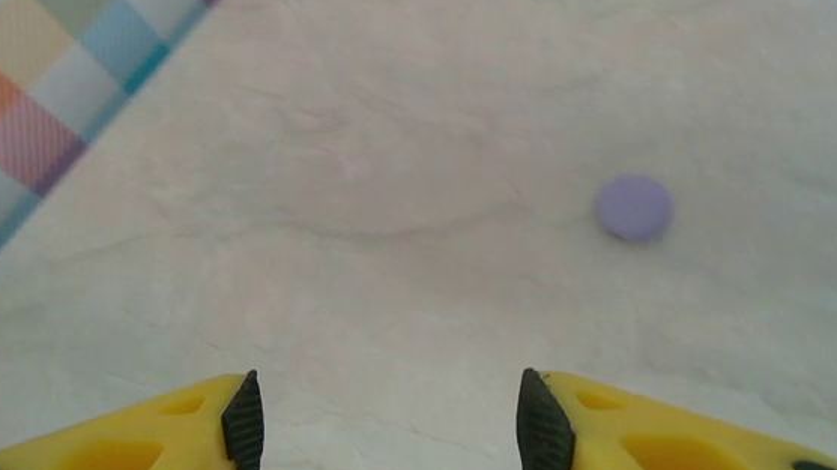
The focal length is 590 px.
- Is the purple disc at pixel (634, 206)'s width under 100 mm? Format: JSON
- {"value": true}
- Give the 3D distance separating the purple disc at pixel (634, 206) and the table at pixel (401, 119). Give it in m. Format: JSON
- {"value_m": 0.226}
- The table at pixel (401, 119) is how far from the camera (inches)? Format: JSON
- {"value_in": 21.7}
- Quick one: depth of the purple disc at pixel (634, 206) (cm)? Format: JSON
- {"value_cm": 40.5}
